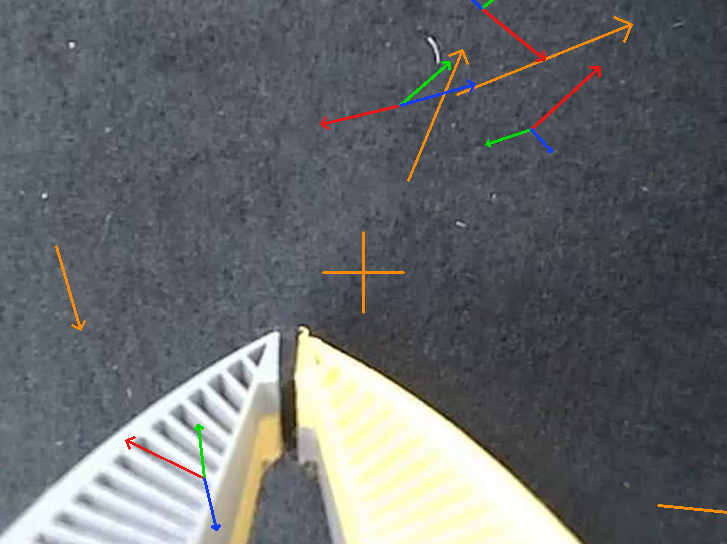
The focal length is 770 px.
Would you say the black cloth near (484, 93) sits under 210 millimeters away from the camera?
Yes.

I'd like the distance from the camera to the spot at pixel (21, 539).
82 millimeters.

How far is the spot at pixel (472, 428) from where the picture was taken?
132 millimeters.

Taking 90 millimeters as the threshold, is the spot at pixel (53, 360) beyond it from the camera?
Yes.

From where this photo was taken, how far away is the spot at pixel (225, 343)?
135 millimeters.

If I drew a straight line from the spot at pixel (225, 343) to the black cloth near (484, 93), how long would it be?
63 millimeters.

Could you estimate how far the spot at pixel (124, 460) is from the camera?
95 millimeters.

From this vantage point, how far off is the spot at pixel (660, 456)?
131 millimeters.

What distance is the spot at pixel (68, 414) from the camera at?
136 millimeters.

